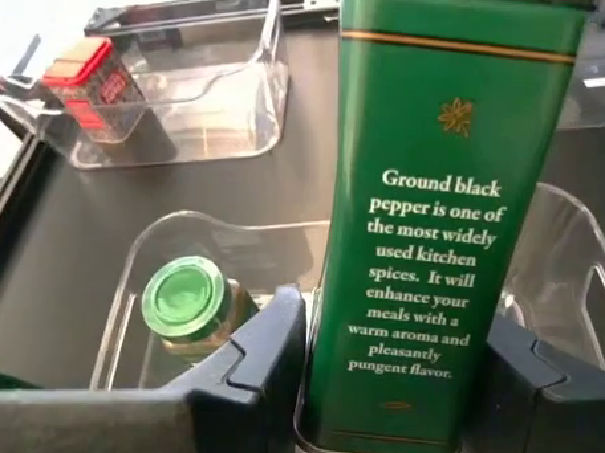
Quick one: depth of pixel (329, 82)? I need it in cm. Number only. 46.4
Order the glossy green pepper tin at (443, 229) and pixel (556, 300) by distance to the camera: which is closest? glossy green pepper tin at (443, 229)
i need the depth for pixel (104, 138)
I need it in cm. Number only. 42.1
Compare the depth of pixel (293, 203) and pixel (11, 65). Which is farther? pixel (11, 65)
